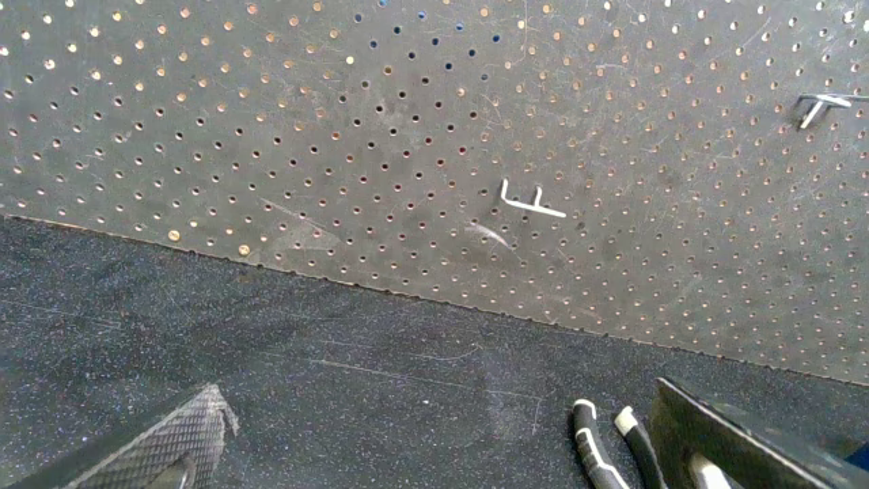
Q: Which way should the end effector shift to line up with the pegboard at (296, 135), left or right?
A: Left.
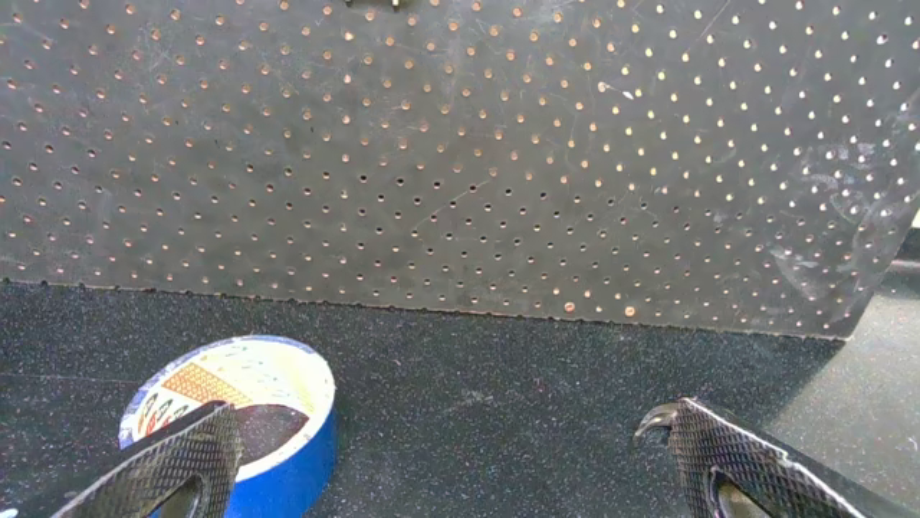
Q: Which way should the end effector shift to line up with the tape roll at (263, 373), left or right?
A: Left.
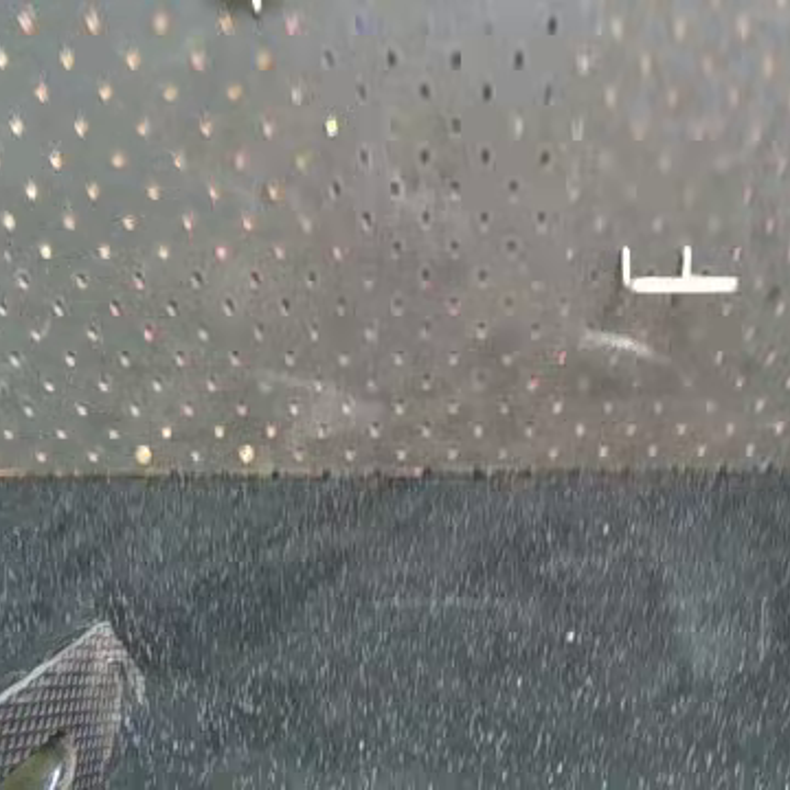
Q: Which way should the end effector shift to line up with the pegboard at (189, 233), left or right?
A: Left.
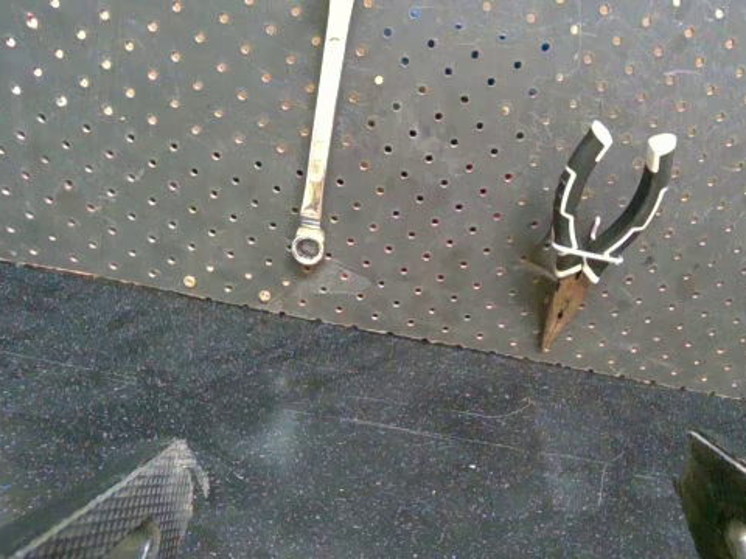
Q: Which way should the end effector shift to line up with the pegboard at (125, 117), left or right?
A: Left.
